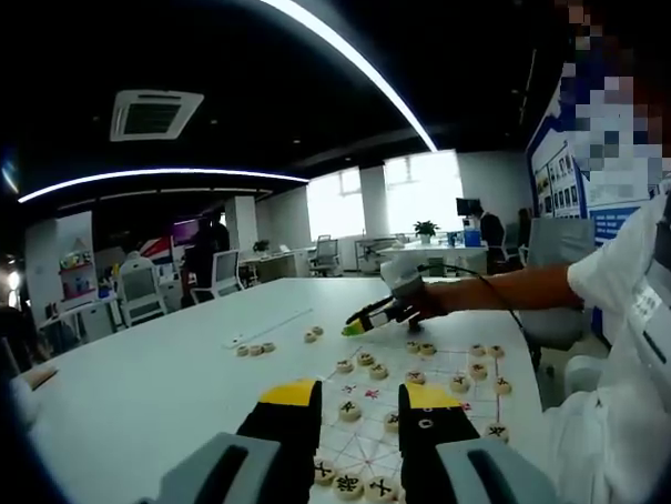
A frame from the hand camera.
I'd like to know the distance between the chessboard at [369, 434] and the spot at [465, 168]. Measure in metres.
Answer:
4.91 m
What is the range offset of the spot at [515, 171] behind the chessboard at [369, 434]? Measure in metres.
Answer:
3.20 m
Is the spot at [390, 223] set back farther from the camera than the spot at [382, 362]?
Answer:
yes
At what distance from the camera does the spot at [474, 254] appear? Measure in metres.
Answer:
1.93 m
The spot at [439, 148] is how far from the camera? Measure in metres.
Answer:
4.11 m
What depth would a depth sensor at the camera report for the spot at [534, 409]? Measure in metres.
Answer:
0.15 m
